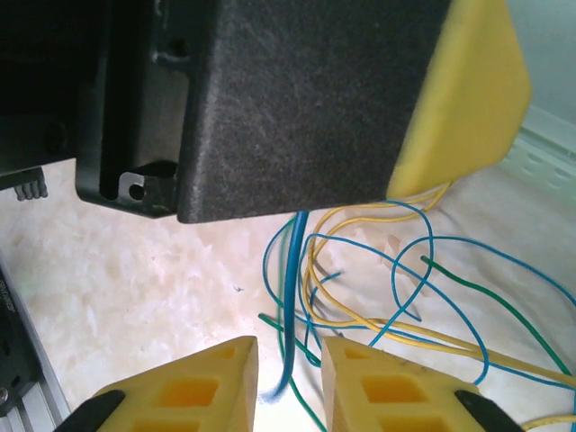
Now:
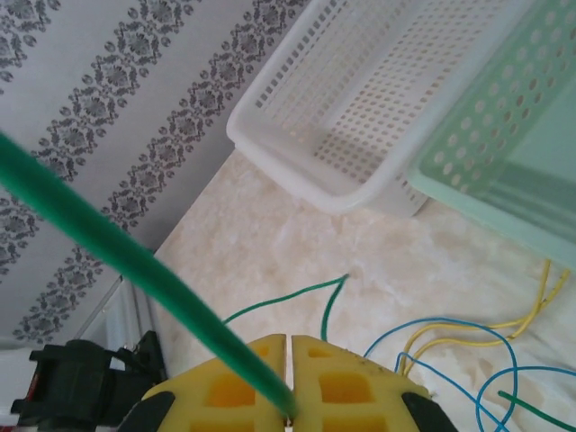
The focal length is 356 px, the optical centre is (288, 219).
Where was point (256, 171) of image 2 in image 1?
hidden
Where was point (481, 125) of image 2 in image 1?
out of view
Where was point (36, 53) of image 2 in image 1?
out of view
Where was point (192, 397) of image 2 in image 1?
on the gripper
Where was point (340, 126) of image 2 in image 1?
out of view
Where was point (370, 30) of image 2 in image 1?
out of view
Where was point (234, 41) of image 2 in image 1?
out of view
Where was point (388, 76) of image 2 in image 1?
out of view
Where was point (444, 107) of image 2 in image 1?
out of view
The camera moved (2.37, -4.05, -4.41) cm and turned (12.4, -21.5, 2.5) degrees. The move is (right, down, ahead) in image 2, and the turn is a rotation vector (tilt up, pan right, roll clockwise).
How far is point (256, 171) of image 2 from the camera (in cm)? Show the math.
Match in image 1: hidden, so can't triangulate
Depth by eye ≈ 53.5 cm
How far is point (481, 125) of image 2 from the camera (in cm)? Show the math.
Match in image 1: out of view, so can't triangulate
Depth by eye ≈ 25.1 cm
